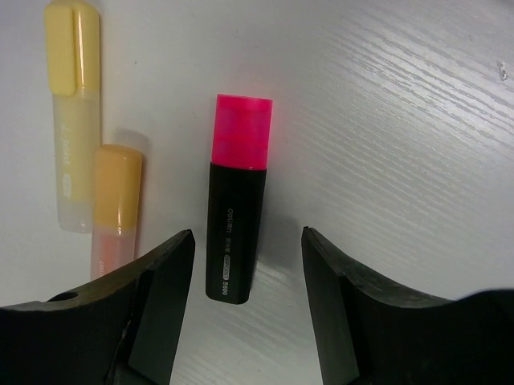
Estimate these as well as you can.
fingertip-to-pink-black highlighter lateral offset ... Left: 5 millimeters.
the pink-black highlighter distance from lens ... 151 millimeters.
